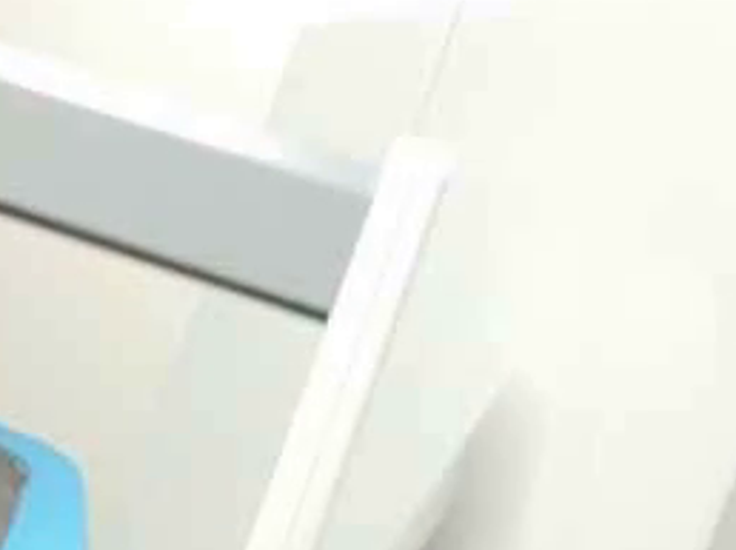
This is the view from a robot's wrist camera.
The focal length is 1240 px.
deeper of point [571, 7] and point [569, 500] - point [571, 7]
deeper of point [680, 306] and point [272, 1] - point [272, 1]
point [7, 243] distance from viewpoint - 113 cm
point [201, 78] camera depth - 111 cm
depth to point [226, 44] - 111 cm
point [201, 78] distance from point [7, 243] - 24 cm
